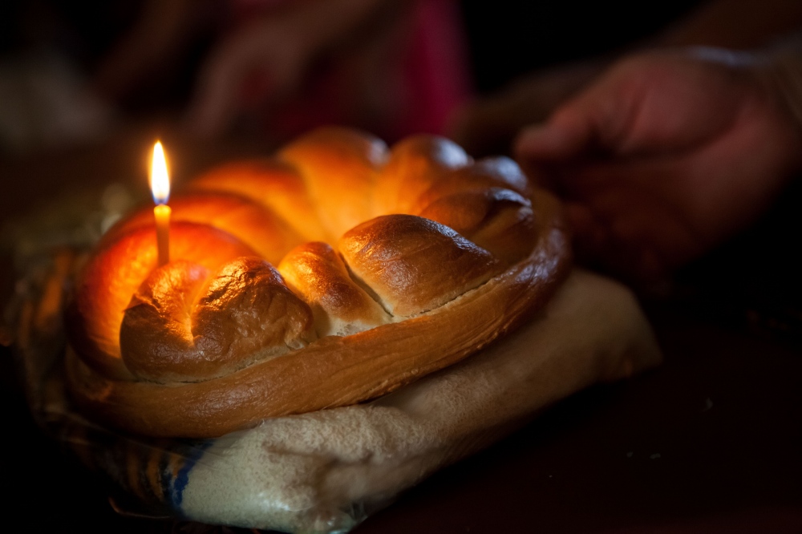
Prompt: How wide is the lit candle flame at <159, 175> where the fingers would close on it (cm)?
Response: 0.9

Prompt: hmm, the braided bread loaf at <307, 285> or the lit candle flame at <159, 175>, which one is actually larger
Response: braided bread loaf

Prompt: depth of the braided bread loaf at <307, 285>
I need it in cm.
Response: 43.1

